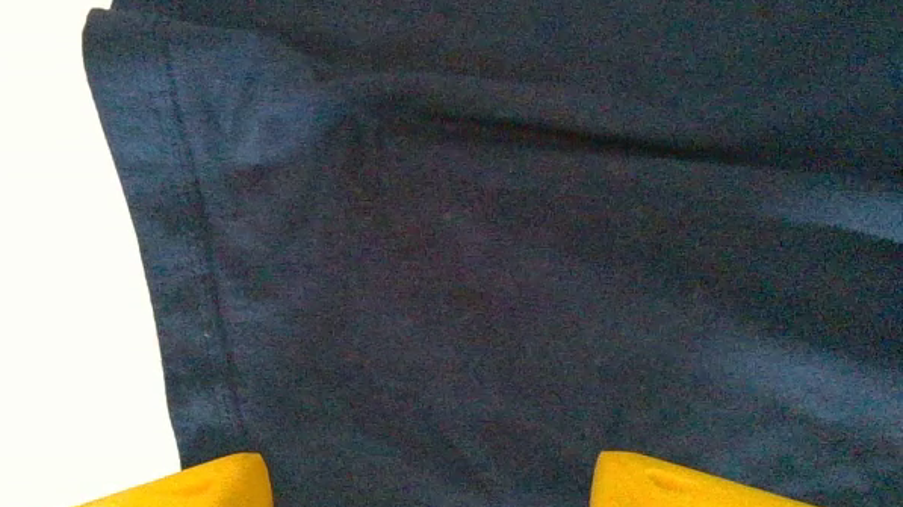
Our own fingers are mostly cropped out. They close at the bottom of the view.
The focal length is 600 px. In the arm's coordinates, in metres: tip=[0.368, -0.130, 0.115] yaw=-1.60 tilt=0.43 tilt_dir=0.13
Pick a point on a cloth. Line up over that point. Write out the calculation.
Cloth: at (512, 191)
Spot straight below the gripper: (451, 367)
Error right in the image ~ 0.019 m
Error up in the image ~ 0.055 m
Image right, in the arm's axes = (cos(yaw), sin(yaw)) = (cos(-1.60), sin(-1.60)) = (-0.029, -1.000)
Image up, in the arm's axes = (-sin(yaw), cos(yaw)) = (1.000, -0.029)
Move = error right * image right + error up * image up = 0.019 * (-0.029, -1.000) + 0.055 * (1.000, -0.029) = (0.054, -0.021) m
Goal = tip + move = (0.368, -0.130) + (0.054, -0.021) = (0.422, -0.151) m
Distance to move = sqrt(0.054**2 + (-0.021)**2) = 0.058 m
Lined up to begin with (within 0.02 m)? 0.058 >= 0.02, so no
